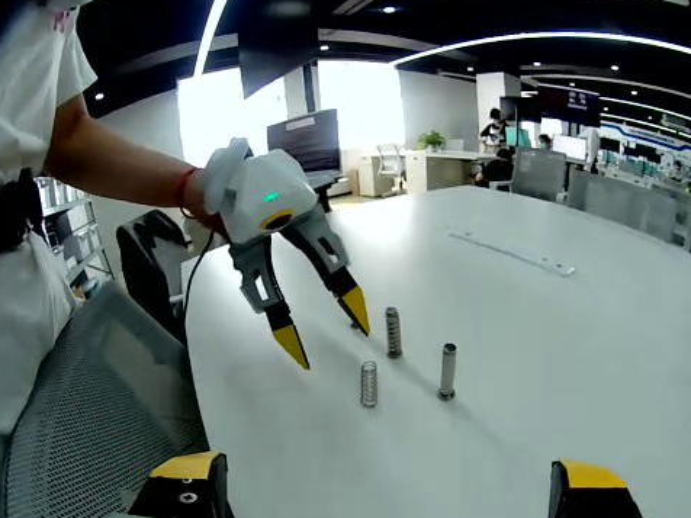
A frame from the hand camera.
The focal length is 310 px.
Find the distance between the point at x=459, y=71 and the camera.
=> 516.1 centimetres from the camera.
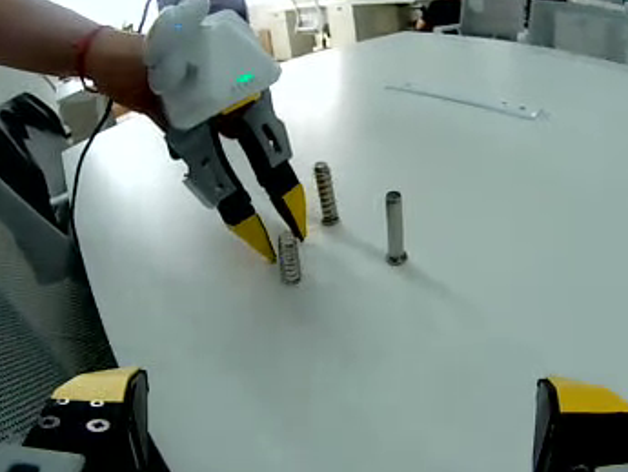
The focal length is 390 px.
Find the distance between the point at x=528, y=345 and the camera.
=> 20.7 centimetres from the camera.
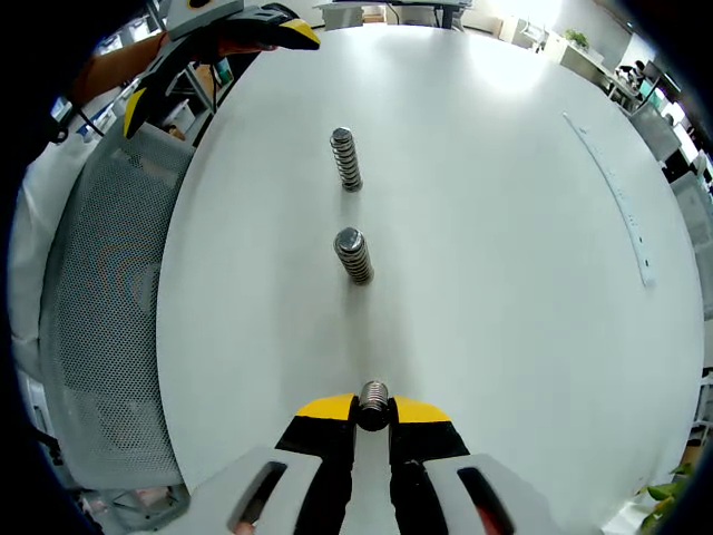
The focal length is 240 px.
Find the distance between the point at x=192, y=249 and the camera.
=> 17.8 centimetres from the camera.
